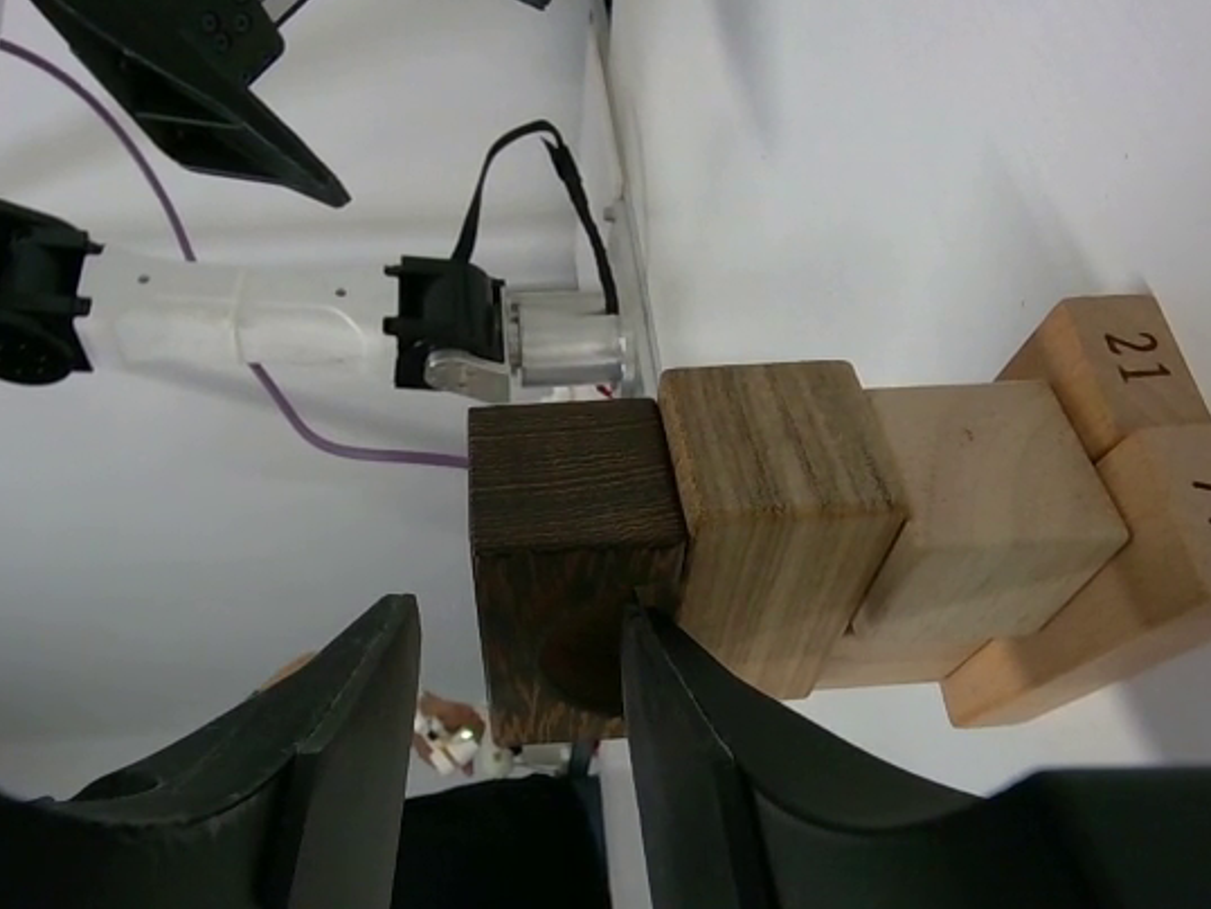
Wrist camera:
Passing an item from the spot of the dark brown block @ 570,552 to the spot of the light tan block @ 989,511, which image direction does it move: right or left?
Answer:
right
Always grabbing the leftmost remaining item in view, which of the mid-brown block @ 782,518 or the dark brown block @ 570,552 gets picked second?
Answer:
the mid-brown block
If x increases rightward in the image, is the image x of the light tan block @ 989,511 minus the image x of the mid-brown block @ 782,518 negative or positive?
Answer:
positive
